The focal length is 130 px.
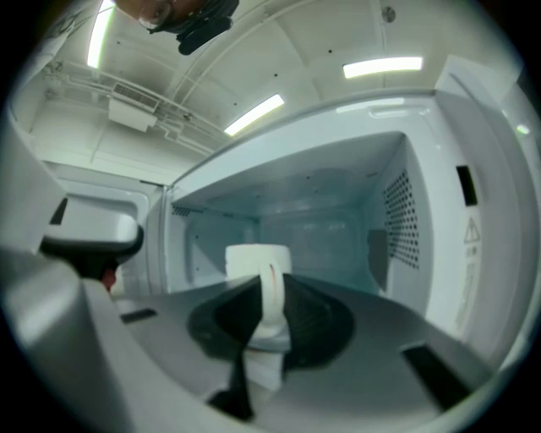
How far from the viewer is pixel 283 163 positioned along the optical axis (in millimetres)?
89

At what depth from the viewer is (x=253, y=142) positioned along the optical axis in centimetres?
9.6

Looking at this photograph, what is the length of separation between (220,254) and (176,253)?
0.109 metres

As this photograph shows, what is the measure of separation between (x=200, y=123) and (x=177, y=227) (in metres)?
3.424

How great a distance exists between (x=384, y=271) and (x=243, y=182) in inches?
7.11

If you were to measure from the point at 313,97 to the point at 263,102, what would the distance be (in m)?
1.494

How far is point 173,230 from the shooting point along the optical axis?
0.176m

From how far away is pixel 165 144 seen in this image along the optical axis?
7.293ft

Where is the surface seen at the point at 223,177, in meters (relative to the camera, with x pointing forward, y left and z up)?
(0.110, 0.046, 0.034)

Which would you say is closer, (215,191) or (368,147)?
(368,147)

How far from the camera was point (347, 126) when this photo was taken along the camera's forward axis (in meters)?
0.062

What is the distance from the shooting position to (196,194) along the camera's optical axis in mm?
147

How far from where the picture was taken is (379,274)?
12.4cm

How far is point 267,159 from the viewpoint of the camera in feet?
0.287

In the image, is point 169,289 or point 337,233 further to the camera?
point 337,233

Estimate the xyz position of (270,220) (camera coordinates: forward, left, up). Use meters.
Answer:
(0.383, 0.013, -0.020)

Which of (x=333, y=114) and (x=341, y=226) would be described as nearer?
(x=333, y=114)

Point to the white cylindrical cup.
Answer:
(253, 259)
